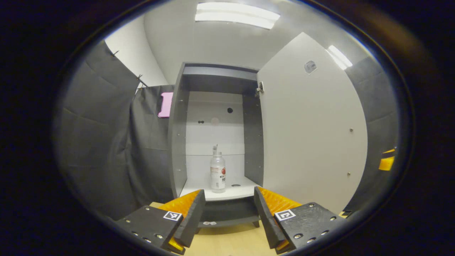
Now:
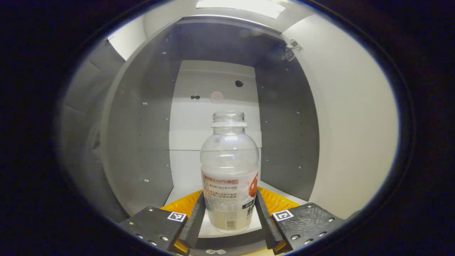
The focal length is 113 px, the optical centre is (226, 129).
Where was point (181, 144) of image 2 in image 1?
[193, 152]
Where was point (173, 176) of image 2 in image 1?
[187, 171]
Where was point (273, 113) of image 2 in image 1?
[249, 133]
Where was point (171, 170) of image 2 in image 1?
[186, 167]
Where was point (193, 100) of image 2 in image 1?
[200, 123]
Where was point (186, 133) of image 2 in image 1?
[196, 145]
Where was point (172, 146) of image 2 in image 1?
[187, 153]
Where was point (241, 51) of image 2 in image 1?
[230, 87]
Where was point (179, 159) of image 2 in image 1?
[192, 160]
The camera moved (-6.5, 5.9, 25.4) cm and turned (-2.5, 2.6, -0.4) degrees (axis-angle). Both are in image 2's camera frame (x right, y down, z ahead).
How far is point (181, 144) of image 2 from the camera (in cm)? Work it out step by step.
Same point in image 1: (193, 152)
Lens distortion: small
Corrected for the turn = (193, 152) rotated by (2.5, -2.6, 0.4) degrees = (187, 147)
Shift in x = 187 - 181 = 6 px, too small to triangulate
Depth ~ 37.6 cm
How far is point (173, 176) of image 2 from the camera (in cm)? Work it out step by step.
Same point in image 1: (187, 171)
Lens distortion: too large to triangulate
Depth ~ 35.5 cm
